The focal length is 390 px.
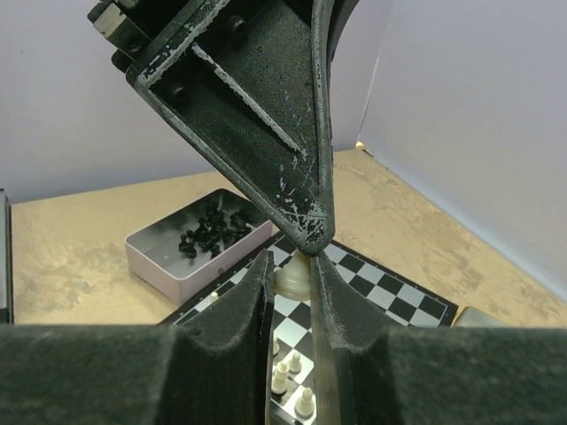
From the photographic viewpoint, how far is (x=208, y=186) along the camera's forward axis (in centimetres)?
72.0

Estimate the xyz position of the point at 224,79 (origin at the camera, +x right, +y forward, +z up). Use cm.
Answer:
(-1.9, 12.7, 4.4)

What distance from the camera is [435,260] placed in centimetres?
61.7

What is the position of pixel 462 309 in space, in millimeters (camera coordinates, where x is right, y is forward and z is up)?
(256, 536, -138)

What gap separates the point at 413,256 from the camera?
619 millimetres

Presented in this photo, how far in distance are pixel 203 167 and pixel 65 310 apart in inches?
15.26

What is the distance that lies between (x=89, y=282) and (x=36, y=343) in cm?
53.2

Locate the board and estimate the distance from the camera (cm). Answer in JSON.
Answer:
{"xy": [384, 296], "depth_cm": 51.8}

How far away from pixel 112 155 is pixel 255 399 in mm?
693

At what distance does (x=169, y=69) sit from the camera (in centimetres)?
12.3

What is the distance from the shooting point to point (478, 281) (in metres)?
0.59

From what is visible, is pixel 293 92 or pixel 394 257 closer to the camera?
pixel 293 92

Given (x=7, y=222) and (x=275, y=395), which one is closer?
(x=275, y=395)

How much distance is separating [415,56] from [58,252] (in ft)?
2.36

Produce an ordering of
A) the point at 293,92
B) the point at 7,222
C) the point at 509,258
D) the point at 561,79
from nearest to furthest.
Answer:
the point at 293,92 → the point at 561,79 → the point at 7,222 → the point at 509,258

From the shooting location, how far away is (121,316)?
0.47 meters

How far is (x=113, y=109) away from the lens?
638mm

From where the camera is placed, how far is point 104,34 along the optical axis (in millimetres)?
114
